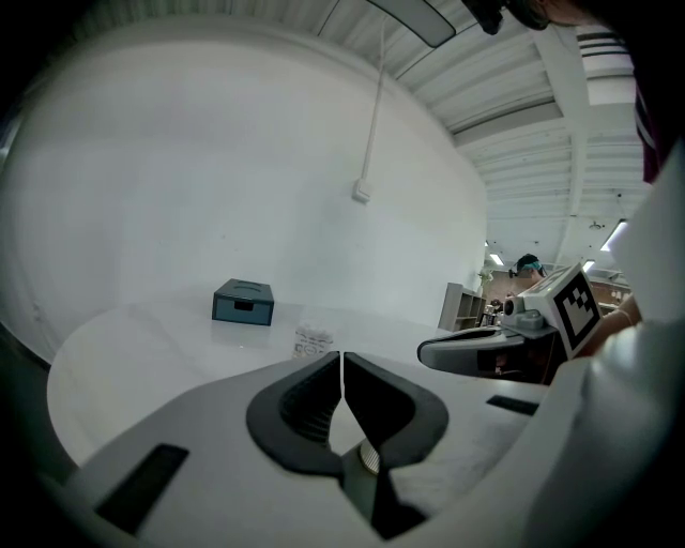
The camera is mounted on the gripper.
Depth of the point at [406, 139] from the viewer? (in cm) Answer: Somewhere near 87.4 centimeters.
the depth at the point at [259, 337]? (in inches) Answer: It's 12.9 inches away.
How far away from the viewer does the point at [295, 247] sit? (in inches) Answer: About 25.2 inches from the camera.
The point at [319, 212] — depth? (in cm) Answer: 66.9 centimeters from the camera.
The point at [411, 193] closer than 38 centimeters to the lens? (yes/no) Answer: No.
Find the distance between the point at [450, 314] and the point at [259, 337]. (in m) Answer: They're about 1.404 meters apart.
